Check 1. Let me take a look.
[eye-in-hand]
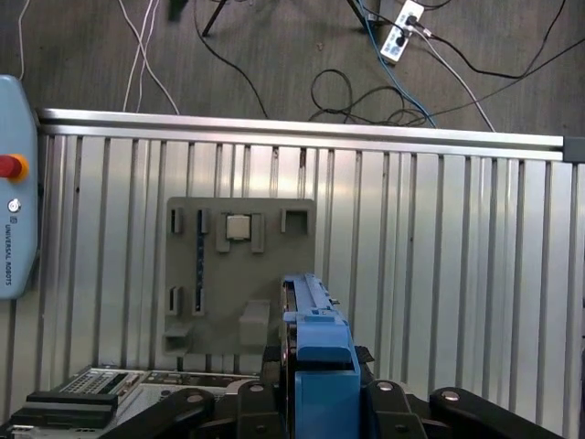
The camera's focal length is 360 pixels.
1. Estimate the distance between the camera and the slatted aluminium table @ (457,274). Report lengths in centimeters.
52.0
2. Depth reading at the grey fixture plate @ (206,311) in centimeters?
50.2
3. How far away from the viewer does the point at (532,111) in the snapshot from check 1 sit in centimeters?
139.7
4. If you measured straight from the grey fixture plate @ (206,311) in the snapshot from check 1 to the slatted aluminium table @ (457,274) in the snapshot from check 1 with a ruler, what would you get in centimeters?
36.1
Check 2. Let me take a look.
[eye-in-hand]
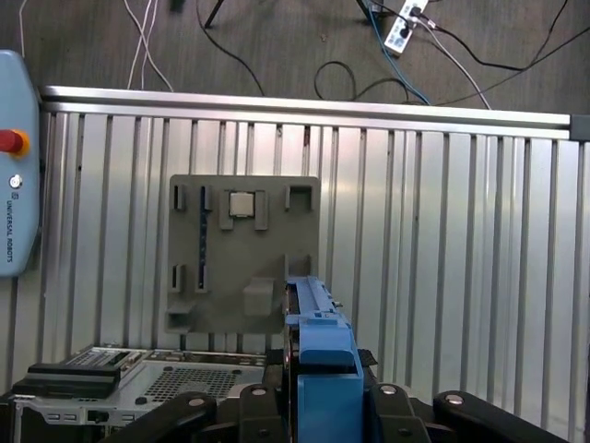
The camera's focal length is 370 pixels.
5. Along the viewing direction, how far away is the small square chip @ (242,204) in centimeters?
49.7
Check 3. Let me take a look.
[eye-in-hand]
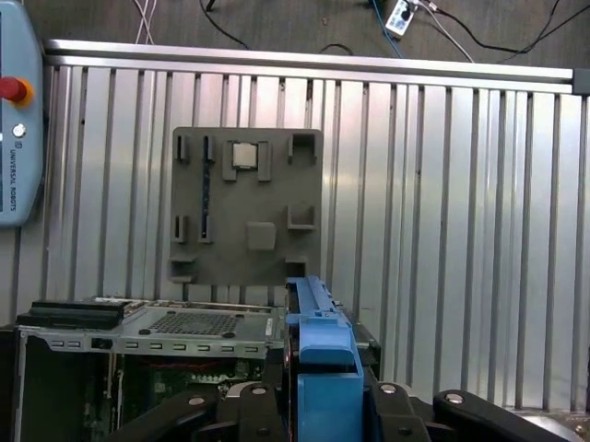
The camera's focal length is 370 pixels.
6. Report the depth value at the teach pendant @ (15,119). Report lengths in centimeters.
47.3
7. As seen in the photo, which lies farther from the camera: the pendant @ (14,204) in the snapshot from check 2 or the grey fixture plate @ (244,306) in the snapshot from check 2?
pendant
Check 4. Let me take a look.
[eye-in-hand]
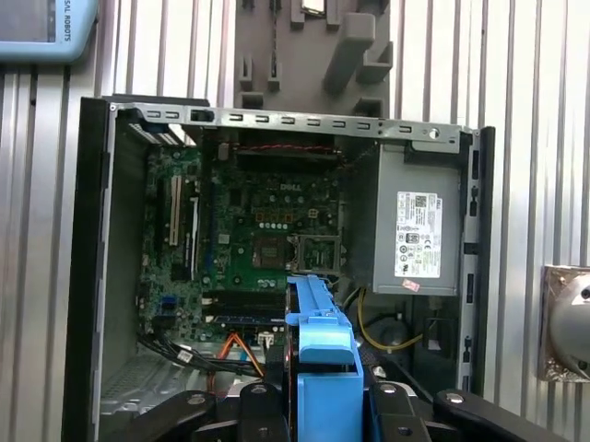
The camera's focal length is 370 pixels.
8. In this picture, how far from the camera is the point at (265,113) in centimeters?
31.0
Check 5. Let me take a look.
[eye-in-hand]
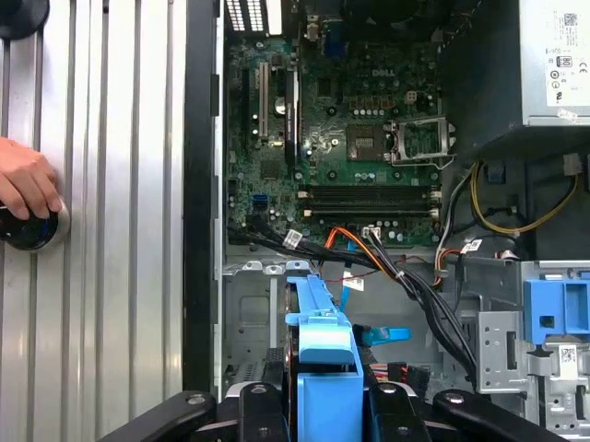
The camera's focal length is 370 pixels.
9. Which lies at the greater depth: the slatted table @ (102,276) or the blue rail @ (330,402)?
slatted table
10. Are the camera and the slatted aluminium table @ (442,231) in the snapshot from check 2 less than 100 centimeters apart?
yes
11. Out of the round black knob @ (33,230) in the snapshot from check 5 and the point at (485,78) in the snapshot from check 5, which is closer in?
point at (485,78) in the snapshot from check 5
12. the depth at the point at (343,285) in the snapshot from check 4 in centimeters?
47.7
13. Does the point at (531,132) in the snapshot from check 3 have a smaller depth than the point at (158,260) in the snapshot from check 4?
no
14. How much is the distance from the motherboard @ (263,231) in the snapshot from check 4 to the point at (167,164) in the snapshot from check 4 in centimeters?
14.5
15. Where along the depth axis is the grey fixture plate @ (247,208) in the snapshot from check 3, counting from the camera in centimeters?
50.4
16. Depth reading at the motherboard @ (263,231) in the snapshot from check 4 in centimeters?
46.2
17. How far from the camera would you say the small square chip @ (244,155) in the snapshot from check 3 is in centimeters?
49.8
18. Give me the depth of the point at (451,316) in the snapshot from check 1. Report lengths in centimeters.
51.8
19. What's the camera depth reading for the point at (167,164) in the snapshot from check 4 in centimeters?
45.6
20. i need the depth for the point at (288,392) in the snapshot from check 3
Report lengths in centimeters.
13.1
